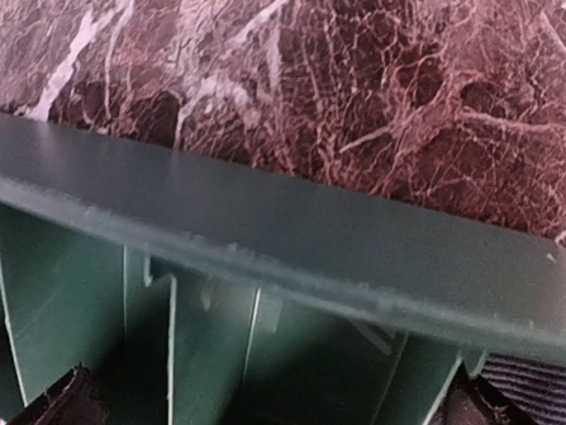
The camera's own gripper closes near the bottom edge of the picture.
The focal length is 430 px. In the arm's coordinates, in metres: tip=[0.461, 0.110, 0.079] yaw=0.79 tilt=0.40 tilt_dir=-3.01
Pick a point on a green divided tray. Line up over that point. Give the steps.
Green divided tray: pixel (274, 327)
Where the gripper would land: (323, 305)
Gap right in the image: about -0.019 m
Gap up in the image: about -0.012 m
Image right, in the arm's axes = (cos(yaw), sin(yaw)) = (cos(0.79), sin(0.79)) = (0.704, 0.710)
Image up, in the arm's axes = (-sin(yaw), cos(yaw)) = (-0.710, 0.704)
Move = gap right * image right + gap up * image up = -0.019 * (0.704, 0.710) + (-0.012) * (-0.710, 0.704) = (-0.005, -0.022) m
Target = tip + move = (0.461, 0.110) + (-0.005, -0.022) = (0.456, 0.088) m
Length of the move = sqrt((-0.005)^2 + (-0.022)^2) = 0.023 m
Lined up already (within 0.02 m)? 0.023 >= 0.02, so no
